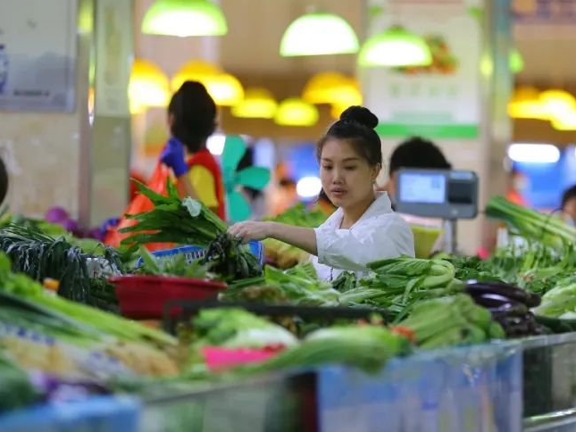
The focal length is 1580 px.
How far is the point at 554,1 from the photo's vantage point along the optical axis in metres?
21.0

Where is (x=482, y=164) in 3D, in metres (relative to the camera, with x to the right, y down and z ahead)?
(1.66, -0.44, 13.41)

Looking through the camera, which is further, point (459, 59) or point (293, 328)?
point (459, 59)

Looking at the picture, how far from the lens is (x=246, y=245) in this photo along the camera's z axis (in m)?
5.36

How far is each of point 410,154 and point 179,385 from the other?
6.10 meters

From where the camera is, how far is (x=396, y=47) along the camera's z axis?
11.4 m

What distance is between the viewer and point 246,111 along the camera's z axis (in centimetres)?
2392

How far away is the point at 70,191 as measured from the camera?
9.43 meters

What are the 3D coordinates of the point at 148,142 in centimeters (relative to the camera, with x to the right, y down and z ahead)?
(-190, -101, 2168)

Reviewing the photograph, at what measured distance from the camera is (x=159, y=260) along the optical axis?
17.5 feet

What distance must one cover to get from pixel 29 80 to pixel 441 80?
4930mm

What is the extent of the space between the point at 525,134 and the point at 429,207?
2006 centimetres

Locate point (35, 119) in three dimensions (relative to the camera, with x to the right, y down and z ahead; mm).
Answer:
(-1483, -568, 9336)

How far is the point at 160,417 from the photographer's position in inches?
120

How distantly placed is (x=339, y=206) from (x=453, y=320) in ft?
6.33

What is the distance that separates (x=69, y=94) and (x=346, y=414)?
6145mm

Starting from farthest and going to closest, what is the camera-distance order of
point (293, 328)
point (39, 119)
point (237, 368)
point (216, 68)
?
point (216, 68) → point (39, 119) → point (293, 328) → point (237, 368)

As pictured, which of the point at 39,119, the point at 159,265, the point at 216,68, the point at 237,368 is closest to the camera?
the point at 237,368

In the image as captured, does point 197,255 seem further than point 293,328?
Yes

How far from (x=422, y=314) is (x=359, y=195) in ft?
5.66

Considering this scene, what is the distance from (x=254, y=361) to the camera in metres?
3.45

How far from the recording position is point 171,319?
3.99m

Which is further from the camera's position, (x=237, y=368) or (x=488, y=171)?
(x=488, y=171)
